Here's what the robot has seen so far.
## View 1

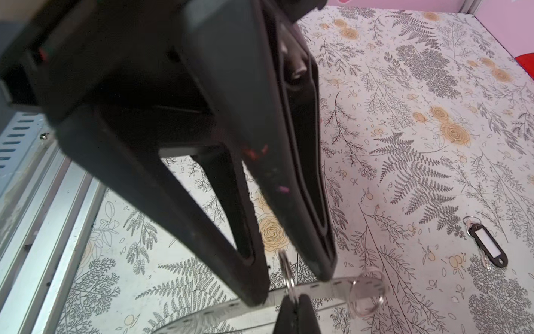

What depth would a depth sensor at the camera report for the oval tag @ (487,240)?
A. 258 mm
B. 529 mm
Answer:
A.
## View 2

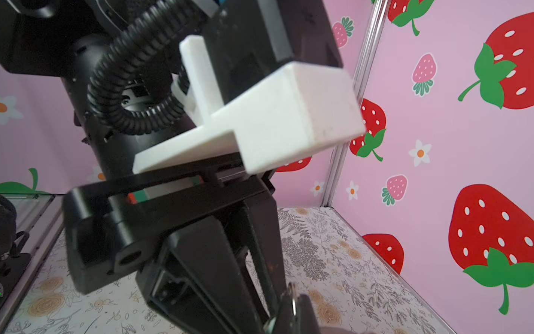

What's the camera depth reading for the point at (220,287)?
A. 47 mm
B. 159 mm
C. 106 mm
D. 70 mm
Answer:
C.
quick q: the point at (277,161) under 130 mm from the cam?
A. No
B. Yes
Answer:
B.
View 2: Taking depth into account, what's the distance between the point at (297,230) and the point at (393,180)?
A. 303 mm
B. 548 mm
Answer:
A.
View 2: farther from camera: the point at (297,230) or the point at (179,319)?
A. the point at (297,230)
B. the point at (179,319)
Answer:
A.
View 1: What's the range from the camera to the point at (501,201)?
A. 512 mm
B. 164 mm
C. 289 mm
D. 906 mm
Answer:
C.
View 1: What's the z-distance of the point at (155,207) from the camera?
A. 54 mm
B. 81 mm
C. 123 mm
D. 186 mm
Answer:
B.
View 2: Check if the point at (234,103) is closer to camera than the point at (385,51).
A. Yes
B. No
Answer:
A.
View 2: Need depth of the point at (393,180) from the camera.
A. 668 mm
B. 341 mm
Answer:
A.
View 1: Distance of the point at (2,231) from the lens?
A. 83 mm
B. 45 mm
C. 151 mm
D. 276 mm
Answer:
D.
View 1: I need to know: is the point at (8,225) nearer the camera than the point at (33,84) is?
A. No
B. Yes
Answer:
A.
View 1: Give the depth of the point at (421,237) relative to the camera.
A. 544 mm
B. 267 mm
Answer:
B.
